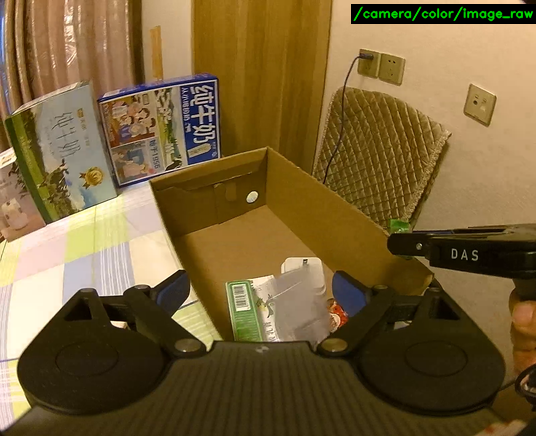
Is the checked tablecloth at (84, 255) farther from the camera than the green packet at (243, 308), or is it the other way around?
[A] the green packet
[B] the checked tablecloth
B
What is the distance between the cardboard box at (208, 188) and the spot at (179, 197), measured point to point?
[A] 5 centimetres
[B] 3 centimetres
A
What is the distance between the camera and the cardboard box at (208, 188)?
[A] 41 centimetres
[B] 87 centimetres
A
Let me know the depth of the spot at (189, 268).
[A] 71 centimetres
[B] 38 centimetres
B
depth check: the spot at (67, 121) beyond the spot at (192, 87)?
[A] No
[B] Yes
A
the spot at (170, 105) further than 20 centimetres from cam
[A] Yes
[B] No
A
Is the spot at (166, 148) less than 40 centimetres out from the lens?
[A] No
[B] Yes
A
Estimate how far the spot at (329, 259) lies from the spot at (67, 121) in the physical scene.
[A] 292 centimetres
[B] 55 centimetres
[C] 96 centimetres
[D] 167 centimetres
B
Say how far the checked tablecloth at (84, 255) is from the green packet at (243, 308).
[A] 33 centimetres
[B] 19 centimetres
A
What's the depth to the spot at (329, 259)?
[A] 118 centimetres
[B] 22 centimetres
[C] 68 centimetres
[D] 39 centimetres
D
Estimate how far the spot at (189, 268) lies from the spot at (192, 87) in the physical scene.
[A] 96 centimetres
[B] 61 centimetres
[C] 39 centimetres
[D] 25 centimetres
C
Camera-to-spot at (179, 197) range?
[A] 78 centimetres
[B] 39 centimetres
B
